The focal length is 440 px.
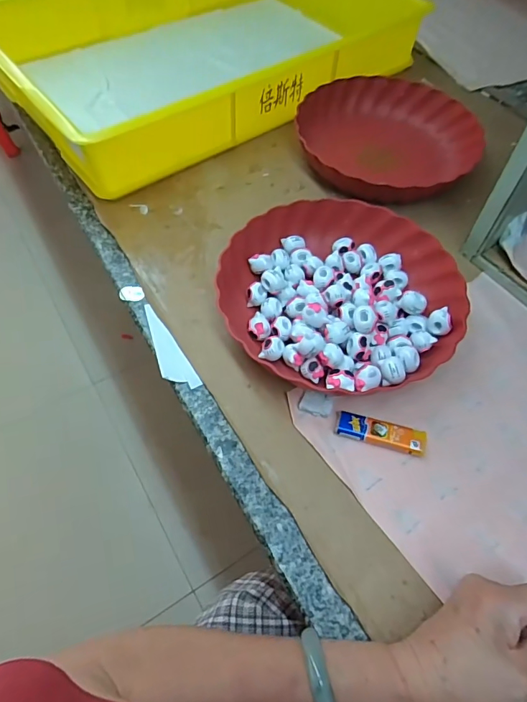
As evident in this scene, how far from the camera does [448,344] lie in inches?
16.07

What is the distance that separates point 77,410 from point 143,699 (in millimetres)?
1061

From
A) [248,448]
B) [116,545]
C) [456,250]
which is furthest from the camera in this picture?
[116,545]

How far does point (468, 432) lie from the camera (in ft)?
1.316

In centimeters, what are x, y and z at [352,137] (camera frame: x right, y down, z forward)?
(13.2, -31.7, 65.3)

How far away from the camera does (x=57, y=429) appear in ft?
3.889

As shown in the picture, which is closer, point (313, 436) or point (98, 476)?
point (313, 436)

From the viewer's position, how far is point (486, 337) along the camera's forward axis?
46.0 centimetres

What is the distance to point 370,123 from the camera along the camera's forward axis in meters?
0.666

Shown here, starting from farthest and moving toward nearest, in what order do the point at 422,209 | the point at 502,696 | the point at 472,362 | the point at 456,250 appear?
the point at 422,209
the point at 456,250
the point at 472,362
the point at 502,696

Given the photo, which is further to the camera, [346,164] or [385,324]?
[346,164]

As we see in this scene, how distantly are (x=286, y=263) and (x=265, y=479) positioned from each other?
23.6 cm

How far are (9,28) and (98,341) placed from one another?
80.9cm

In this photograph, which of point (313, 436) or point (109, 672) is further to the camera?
point (313, 436)

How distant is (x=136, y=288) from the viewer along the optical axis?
1.633ft

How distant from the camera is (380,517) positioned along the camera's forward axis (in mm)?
364

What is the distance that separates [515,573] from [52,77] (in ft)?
2.858

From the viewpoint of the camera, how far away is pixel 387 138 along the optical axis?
64.6 cm

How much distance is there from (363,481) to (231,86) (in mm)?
497

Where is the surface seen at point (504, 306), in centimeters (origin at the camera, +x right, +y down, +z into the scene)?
(26.6, -5.0, 48.5)

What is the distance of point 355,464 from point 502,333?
226 millimetres

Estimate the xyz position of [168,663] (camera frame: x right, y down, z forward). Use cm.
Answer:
(-5.8, 19.1, 26.8)

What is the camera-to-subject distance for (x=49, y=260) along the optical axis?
1515 mm
